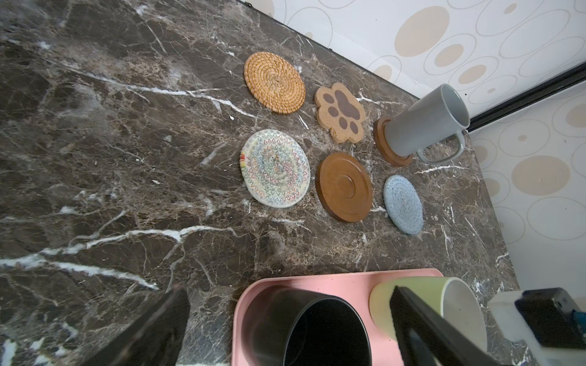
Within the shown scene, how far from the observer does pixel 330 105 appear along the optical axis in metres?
0.372

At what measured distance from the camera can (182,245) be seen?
8.31 inches

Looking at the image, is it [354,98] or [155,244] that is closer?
[155,244]

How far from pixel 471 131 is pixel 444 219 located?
0.464 m

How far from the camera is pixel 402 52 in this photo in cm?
49.2

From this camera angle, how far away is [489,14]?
421mm

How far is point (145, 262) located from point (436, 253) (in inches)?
18.69

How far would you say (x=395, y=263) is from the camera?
1.127ft

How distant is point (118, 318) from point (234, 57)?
1.063 feet

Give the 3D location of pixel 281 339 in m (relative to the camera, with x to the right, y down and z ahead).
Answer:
(-0.007, 0.103, 0.144)

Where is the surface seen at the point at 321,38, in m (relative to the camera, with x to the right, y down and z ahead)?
(0.069, -0.299, 0.455)

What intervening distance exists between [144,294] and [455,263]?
53.3cm

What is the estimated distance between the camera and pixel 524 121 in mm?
610

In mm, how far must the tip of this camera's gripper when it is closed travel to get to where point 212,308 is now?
154

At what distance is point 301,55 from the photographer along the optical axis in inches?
15.21

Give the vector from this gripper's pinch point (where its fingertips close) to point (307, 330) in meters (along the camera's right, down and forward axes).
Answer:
(0.019, 0.104, 0.137)

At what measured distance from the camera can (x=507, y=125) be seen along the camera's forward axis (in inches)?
25.22

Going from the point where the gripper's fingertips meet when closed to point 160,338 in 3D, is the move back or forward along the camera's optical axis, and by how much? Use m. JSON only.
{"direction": "back", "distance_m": 0.020}

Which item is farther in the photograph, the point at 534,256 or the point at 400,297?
the point at 534,256

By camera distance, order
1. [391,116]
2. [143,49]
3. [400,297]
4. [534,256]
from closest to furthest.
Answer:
[400,297], [143,49], [391,116], [534,256]

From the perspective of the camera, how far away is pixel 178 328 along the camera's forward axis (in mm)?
86

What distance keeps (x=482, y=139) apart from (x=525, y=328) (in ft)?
2.434

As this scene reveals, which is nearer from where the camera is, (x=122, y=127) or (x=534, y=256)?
(x=122, y=127)

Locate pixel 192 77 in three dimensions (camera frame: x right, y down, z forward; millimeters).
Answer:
(-130, -130, 270)

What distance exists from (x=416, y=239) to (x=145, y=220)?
16.85 inches

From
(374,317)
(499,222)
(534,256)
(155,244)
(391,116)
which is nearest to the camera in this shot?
(155,244)

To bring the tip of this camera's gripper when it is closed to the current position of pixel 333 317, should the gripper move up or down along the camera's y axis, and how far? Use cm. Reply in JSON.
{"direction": "down", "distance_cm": 6.9}
